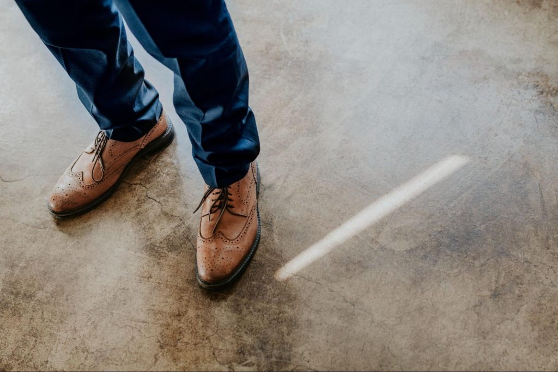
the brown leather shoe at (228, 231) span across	4.0 inches.
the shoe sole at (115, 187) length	11.0 inches.
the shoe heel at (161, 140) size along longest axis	3.0 inches.
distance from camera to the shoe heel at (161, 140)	41.2 inches.
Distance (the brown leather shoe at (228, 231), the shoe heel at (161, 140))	10.0 inches.
